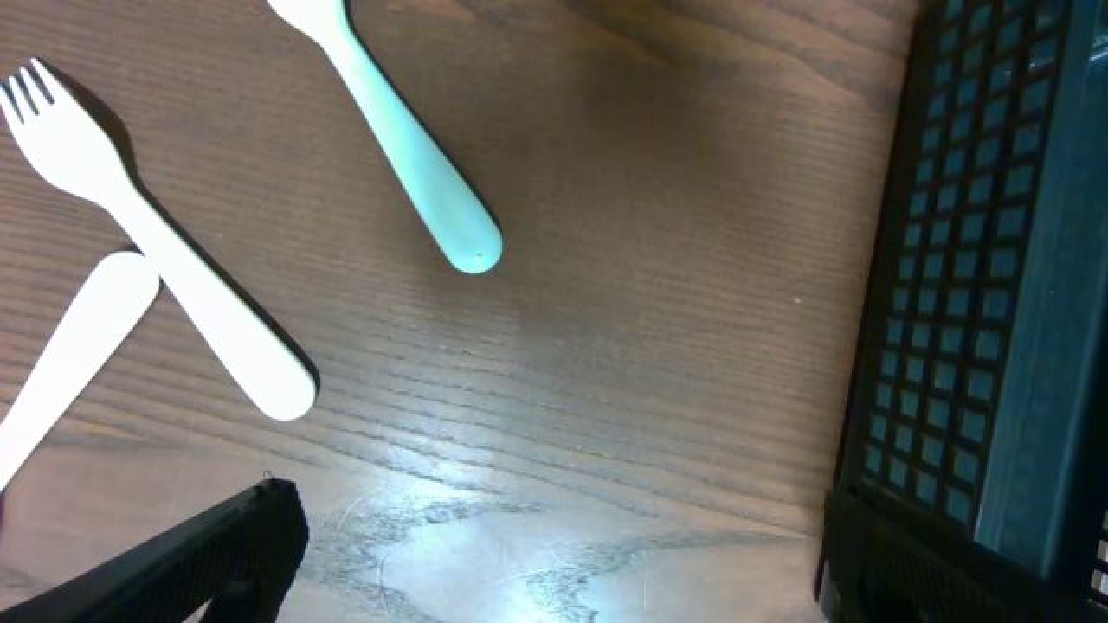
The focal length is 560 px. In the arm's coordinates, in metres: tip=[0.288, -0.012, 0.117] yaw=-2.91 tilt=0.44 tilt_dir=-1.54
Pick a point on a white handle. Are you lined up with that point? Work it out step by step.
White handle: at (113, 300)
Spot straight below the gripper: (525, 387)
Offset right in the image ≈ -0.153 m
Offset up in the image ≈ 0.033 m
Image right, in the arm's axes = (cos(yaw), sin(yaw)) = (cos(-2.91), sin(-2.91)) = (-0.973, -0.230)
Image up, in the arm's axes = (-sin(yaw), cos(yaw)) = (0.230, -0.973)
Move = offset right × image right + offset up × image up = -0.153 × (-0.973, -0.230) + 0.033 × (0.230, -0.973) = (0.156, 0.003) m
New position = tip + move = (0.288, -0.012) + (0.156, 0.003) = (0.444, -0.009) m
Length of the move = √(0.156² + 0.003²) = 0.156 m
Lined up (within 0.02 m)? 0.156 ≥ 0.02, so no
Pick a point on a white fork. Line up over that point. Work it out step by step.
White fork: at (63, 141)
Spot straight below the gripper: (525, 387)
Offset right in the image ≈ -0.166 m
Offset up in the image ≈ 0.090 m
Image right, in the arm's axes = (cos(yaw), sin(yaw)) = (cos(-2.91), sin(-2.91)) = (-0.973, -0.230)
Image up, in the arm's axes = (-sin(yaw), cos(yaw)) = (0.230, -0.973)
Move = offset right × image right + offset up × image up = -0.166 × (-0.973, -0.230) + 0.090 × (0.230, -0.973) = (0.182, -0.049) m
New position = tip + move = (0.288, -0.012) + (0.182, -0.049) = (0.470, -0.061) m
Length of the move = √(0.182² + (-0.049)²) = 0.188 m
Lined up to begin with (within 0.02 m)? 0.188 ≥ 0.02, so no
